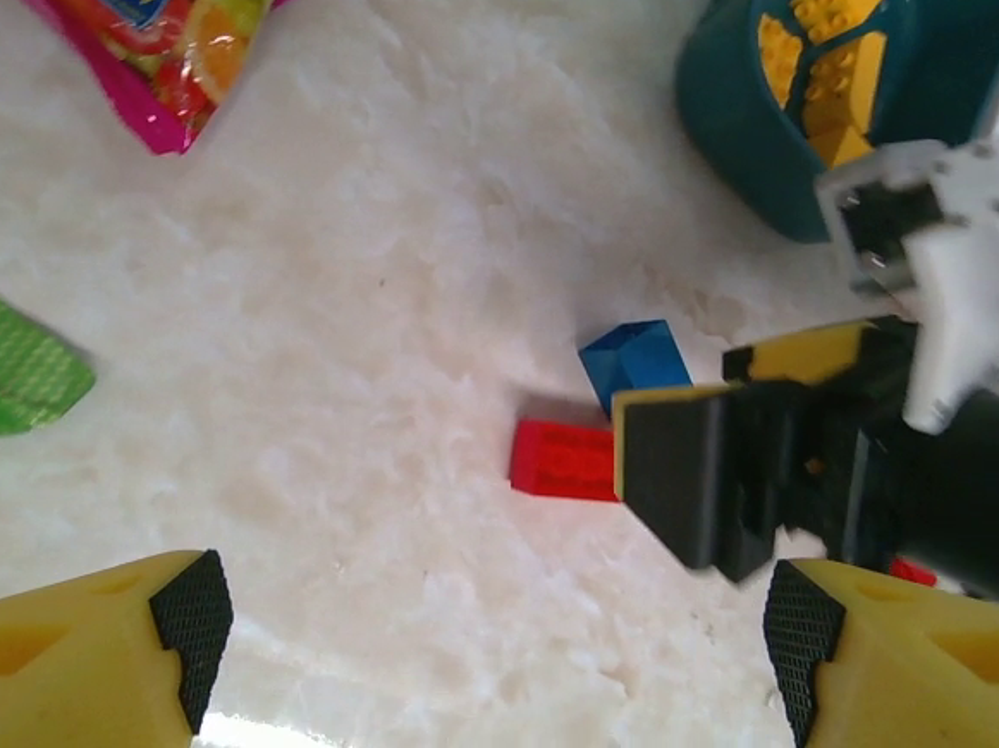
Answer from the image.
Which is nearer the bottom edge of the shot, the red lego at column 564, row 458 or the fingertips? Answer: the fingertips
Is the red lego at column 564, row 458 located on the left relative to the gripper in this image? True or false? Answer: false
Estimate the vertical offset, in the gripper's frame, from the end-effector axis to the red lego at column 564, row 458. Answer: 10.2 centimeters down
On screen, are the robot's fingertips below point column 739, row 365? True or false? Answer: true
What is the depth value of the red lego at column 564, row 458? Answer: 29.4 centimeters
